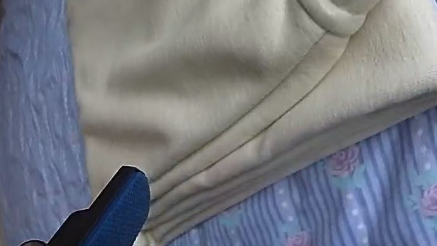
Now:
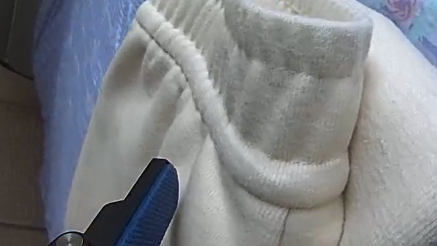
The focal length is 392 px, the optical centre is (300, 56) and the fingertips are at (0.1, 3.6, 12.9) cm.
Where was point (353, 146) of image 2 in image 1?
[372, 11]
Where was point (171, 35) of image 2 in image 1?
out of view
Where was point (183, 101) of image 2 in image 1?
out of view
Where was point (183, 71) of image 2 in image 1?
out of view
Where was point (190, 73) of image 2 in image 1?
out of view
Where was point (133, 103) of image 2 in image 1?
out of view
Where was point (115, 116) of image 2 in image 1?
out of view
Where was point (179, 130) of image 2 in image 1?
out of view
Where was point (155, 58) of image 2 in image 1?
out of view
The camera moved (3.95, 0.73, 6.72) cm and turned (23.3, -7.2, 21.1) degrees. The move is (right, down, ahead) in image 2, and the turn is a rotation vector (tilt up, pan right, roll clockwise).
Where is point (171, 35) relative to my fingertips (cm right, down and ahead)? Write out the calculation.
Match in image 1: out of view, so can't triangulate
Depth by eye ≈ 16.2 cm
Right of the camera ≈ -5.5 cm
Down from the camera ≈ -0.9 cm
From the fingertips = (right, down, depth) − fingertips = (-5.5, -0.9, 16.2) − (0.1, 3.6, 12.9) = (-5.6, -4.5, 3.3) cm
Is that point where the fingertips would close? no
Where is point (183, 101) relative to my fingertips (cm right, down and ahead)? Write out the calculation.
Match in image 1: out of view, so can't triangulate
Depth by eye ≈ 14.5 cm
Right of the camera ≈ -4.5 cm
Down from the camera ≈ 1.7 cm
From the fingertips = (right, down, depth) − fingertips = (-4.5, 1.7, 14.5) − (0.1, 3.6, 12.9) = (-4.6, -1.9, 1.6) cm
Is that point where the fingertips would close? no
